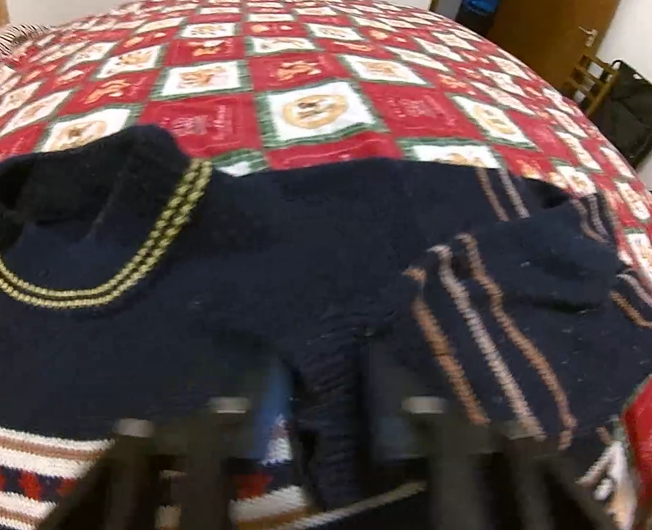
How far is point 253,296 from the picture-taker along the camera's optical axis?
11.0 cm

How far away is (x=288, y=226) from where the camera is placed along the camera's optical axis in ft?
0.429

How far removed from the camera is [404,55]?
13.46 inches

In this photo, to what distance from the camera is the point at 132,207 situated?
4.50 inches

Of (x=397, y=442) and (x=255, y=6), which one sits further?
(x=255, y=6)

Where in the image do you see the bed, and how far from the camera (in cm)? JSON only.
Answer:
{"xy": [315, 69], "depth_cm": 26.1}

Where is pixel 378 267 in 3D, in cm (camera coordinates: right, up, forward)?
(2.1, -0.1, 12.5)

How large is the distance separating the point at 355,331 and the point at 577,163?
36.3 centimetres

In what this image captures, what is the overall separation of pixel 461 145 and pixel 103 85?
33.3 cm

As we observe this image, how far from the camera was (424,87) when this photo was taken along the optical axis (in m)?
0.270

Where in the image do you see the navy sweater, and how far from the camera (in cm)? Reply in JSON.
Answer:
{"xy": [243, 265], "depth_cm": 11.7}

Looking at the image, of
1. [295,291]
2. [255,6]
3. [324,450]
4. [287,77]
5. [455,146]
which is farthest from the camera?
[255,6]

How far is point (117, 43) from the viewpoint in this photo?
296 mm

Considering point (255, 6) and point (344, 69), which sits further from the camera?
point (255, 6)

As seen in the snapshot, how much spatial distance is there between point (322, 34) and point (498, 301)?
0.424 metres

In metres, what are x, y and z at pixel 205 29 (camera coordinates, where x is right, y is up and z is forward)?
(-0.173, 0.339, 0.334)

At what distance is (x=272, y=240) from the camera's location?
0.411 feet

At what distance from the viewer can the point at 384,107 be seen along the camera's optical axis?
22.2 cm

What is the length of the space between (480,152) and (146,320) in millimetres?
240
